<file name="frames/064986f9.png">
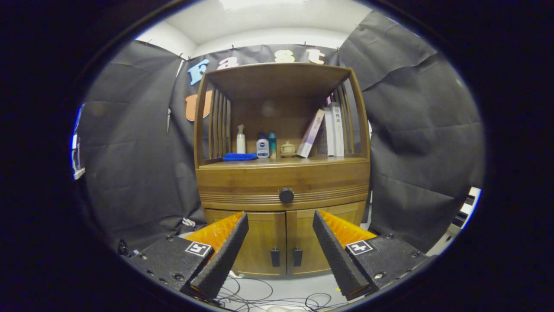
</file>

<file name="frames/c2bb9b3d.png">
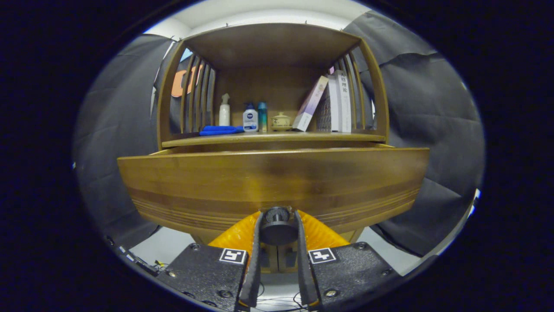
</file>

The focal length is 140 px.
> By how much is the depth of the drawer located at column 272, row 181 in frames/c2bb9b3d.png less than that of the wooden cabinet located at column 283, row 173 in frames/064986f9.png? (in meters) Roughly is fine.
0.25 m
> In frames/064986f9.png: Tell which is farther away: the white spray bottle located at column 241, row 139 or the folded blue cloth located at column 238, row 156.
The white spray bottle
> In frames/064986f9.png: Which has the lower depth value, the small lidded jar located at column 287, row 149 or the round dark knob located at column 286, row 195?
The round dark knob
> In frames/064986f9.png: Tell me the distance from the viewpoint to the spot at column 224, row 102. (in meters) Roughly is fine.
0.61 m
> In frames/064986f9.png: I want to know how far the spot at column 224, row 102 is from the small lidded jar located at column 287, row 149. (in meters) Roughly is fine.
0.41 m
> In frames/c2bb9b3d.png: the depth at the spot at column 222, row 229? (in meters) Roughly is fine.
0.15 m
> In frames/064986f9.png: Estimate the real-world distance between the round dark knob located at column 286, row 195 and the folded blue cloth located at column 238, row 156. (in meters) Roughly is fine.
0.34 m
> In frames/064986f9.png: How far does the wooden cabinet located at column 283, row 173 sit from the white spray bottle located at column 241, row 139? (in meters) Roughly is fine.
0.41 m
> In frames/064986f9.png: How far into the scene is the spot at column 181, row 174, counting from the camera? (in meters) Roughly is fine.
1.02 m
